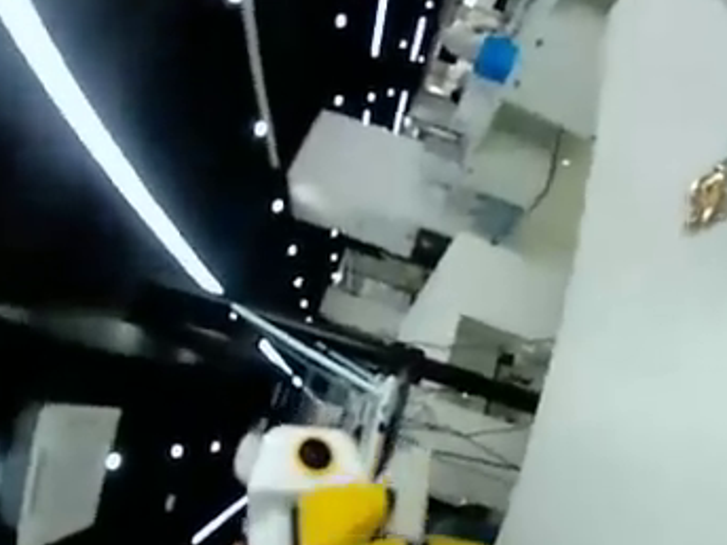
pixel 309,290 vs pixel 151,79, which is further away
Pixel 309,290
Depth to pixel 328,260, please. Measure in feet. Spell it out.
Eighteen feet
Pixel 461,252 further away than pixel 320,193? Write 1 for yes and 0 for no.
0
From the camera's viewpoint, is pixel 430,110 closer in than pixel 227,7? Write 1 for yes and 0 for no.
0
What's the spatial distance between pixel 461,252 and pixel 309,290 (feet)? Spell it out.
Thirteen feet
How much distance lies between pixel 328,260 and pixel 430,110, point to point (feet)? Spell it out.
Seven feet
